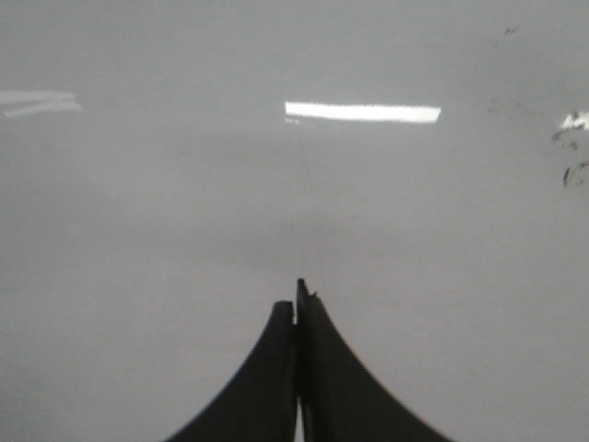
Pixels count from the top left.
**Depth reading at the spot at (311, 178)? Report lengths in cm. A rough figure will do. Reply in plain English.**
Looks like 35 cm.

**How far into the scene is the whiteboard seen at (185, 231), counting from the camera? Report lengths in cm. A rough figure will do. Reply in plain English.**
Depth: 37 cm.

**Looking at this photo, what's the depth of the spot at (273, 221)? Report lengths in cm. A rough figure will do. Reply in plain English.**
Roughly 36 cm from the viewpoint.

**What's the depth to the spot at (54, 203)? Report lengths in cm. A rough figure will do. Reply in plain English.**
Maybe 37 cm.

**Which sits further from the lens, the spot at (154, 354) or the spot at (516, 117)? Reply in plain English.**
The spot at (154, 354), by depth.

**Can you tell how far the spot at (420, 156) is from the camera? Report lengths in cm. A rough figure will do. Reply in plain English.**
35 cm, roughly.

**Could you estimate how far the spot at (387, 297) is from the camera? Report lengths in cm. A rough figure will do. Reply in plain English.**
Approximately 37 cm.

